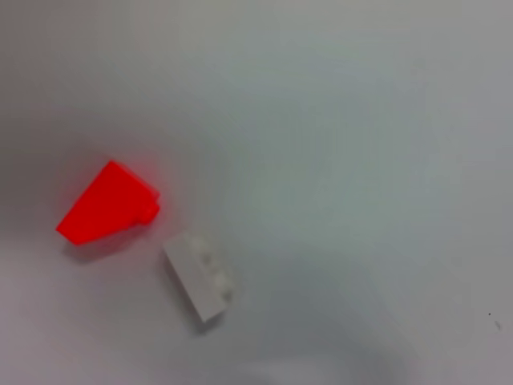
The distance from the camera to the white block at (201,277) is 17.3 centimetres.
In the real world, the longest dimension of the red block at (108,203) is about 2.9 centimetres.
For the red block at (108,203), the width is 2.0 centimetres.
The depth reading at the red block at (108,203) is 17.3 centimetres.
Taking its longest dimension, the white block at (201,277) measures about 3.1 centimetres.
